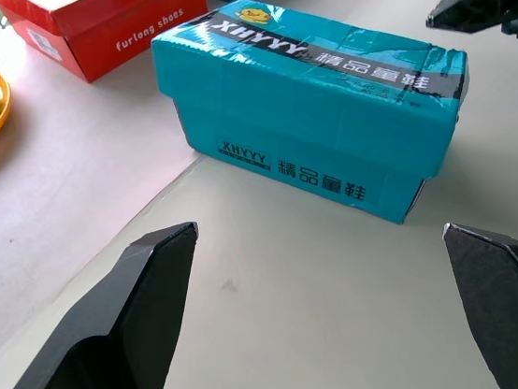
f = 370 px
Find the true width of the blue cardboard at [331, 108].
roughly 5.5 inches
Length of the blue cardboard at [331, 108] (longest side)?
Estimated 8.9 inches.
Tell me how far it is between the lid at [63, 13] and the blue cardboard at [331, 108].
It comes to 12.3 inches.
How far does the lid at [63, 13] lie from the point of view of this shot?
Somewhere near 14.5 inches.
